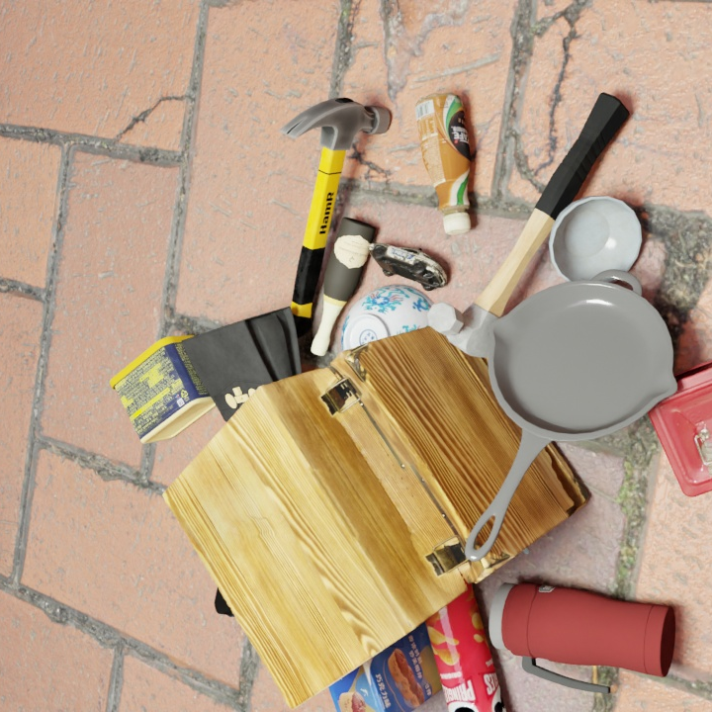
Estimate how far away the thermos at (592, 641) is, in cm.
102.9
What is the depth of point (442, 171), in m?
1.075
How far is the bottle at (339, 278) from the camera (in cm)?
118.9
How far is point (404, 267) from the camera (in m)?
1.123
